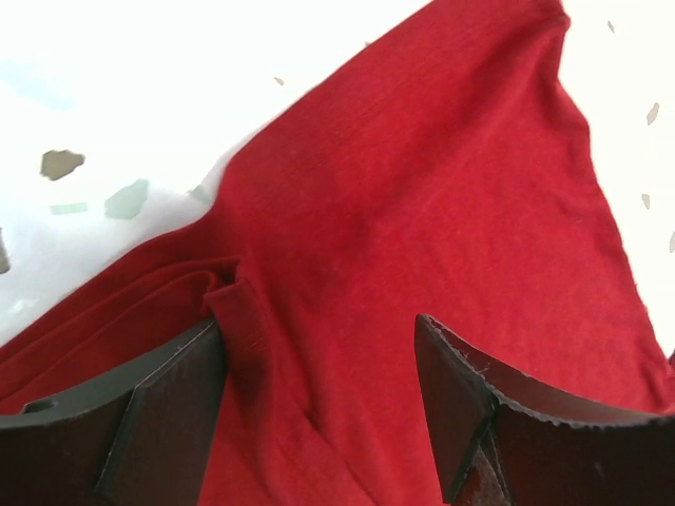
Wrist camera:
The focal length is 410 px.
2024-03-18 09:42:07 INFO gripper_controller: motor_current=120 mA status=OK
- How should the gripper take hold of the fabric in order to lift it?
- Pinch a raised fold gently.
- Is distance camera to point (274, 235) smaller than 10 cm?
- No.
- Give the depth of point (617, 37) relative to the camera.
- 24.6 cm.
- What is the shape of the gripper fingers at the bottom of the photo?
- They are angular and taper to narrow tips.
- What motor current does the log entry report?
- 120 mA
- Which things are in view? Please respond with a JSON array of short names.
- ["red cloth", "black gripper fingers", "white surface with grey and pale green patches"]
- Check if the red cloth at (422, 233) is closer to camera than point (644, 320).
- Yes.
